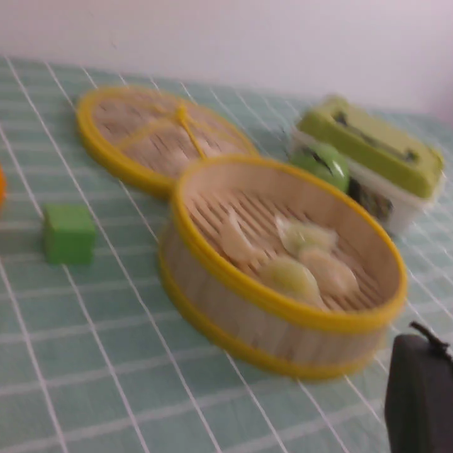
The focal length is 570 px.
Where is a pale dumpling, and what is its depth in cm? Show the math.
Location: (335, 277)
Opposite edges: (313, 248), (346, 295)
Apparent size = √((346 − 313)² + (295 − 248)²) = 57 px
Real size ≈ 5.2 cm
Distance = focal length × real size ÷ apparent size = 570 × 5.2 ÷ 57 = 52.0 cm
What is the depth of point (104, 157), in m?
0.591
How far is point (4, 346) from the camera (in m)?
0.385
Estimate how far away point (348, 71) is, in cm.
100.6
